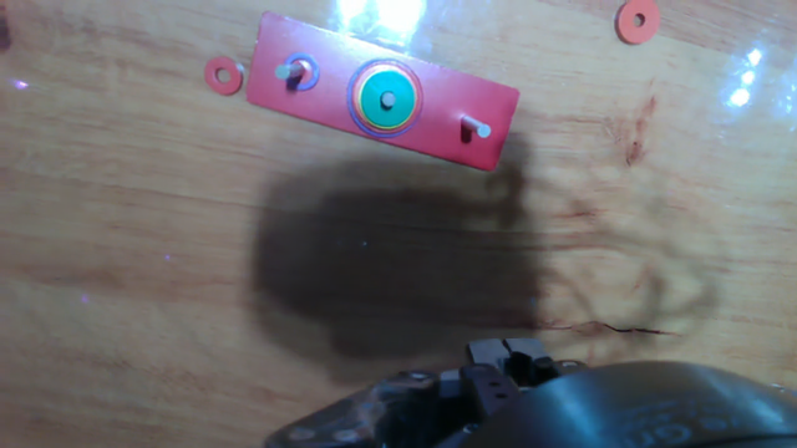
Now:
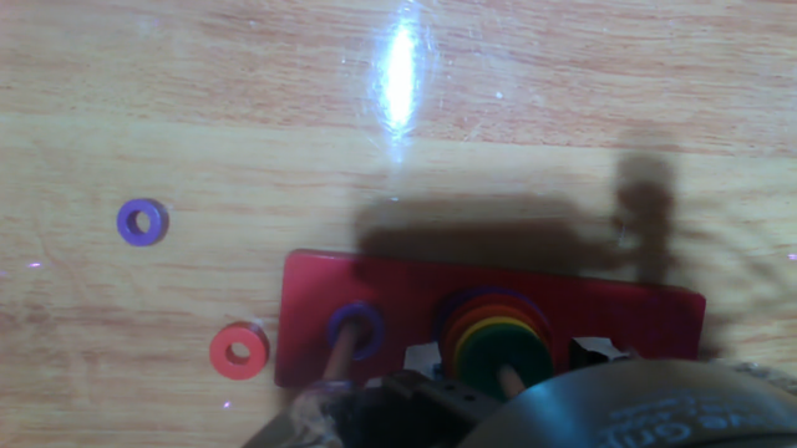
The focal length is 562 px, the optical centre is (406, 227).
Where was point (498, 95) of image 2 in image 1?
out of view
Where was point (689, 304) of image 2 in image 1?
[509, 94]
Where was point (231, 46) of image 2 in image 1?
out of view
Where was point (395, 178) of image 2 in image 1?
out of view
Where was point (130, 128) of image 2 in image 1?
out of view
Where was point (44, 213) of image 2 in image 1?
out of view
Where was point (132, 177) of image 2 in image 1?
out of view
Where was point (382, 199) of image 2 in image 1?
out of view
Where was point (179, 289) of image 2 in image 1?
[188, 27]
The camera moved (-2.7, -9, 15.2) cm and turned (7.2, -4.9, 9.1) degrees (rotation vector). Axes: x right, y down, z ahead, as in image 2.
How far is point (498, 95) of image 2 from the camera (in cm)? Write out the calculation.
Same point in image 1: out of view, so can't triangulate
Estimated depth ~ 23.9 cm
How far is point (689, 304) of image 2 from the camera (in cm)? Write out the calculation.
Same point in image 1: (509, 94)
Lens distortion: small
Corrected for the turn = (509, 94) rotated by (-7.2, 4.9, -9.1) degrees = (540, 147)
Shift in y = 147 - 304 = -157 px
Pixels from centre = 147 - 227 = -80 px
Depth = (focal length * move down - pixels from centre * move ahead) / shift = (562 * (-9) - (-80) * 15.2) / (-157) = (-5058 - (-1216)) / (-157) = -3842 / (-157) = 24.5 cm
